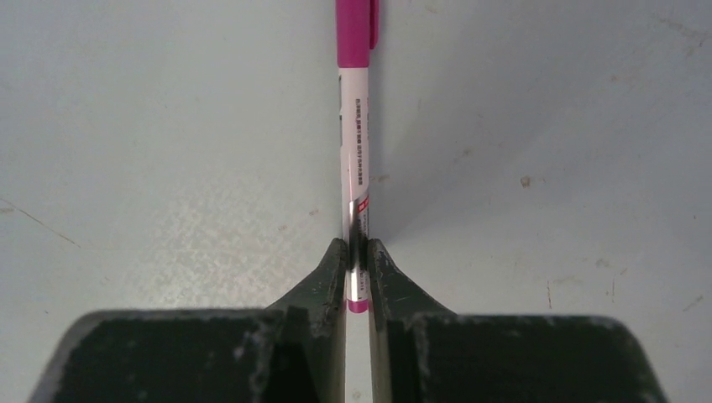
- How far should the end effector advance along its axis to be level with the pen, in centimetres? Tell me briefly.
- 3.1 centimeters or so.
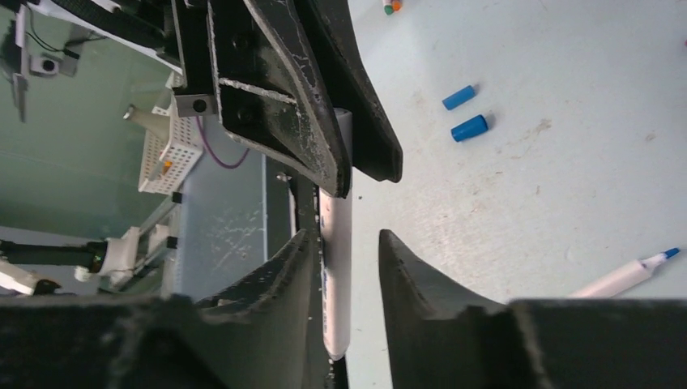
- How far should the end effector advance along its axis to be level with the white pen @ (635, 271), in centimetres? Tell me briefly.
- 1.9 centimeters or so.
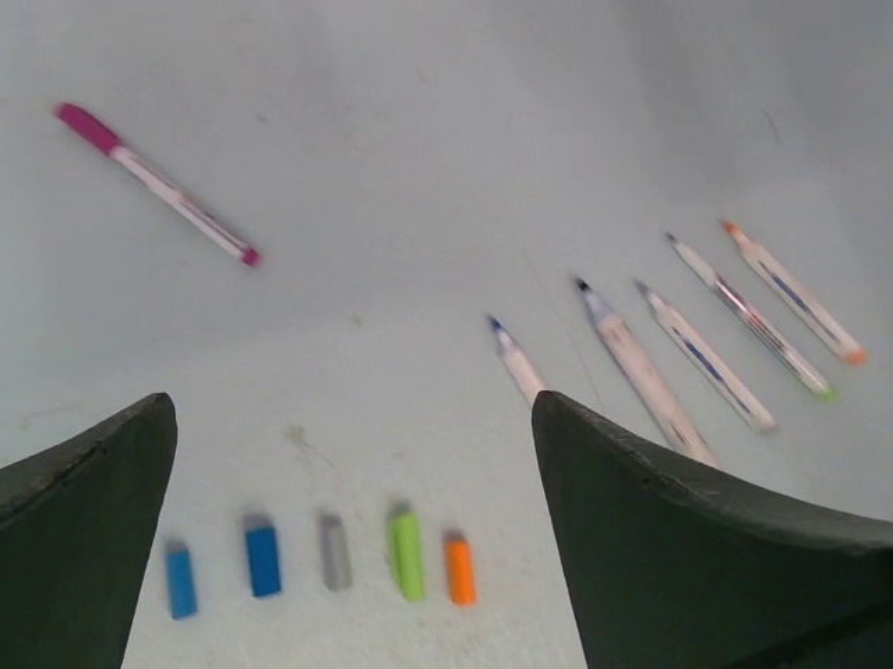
- How far should the end effector advance along its axis to be level with the white orange-capped pen @ (789, 289), in centimetres? Tell me briefly.
- 17.5 centimeters or so.
